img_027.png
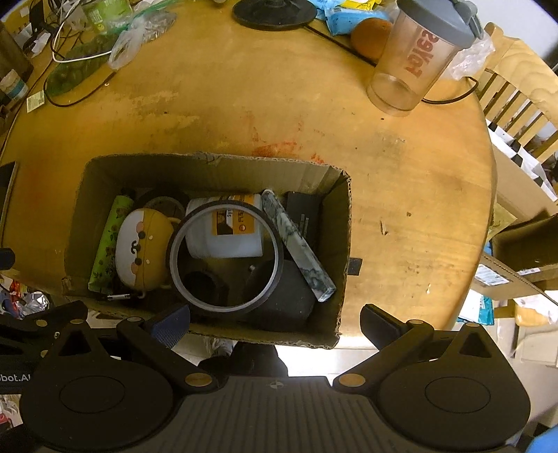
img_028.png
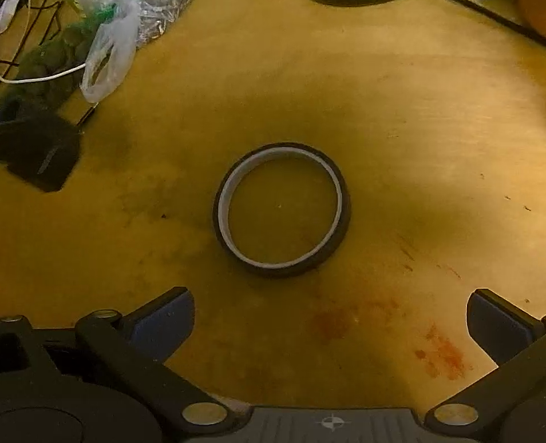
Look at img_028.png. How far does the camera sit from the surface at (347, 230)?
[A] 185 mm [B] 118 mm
A
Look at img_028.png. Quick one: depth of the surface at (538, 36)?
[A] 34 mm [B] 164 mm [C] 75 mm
B
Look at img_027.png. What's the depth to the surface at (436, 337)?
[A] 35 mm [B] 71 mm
B
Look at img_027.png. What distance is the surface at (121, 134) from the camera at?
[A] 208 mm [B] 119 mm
A
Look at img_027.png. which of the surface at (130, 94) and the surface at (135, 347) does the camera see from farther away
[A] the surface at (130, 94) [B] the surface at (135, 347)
A
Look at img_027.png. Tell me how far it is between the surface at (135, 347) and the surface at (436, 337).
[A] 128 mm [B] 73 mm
A
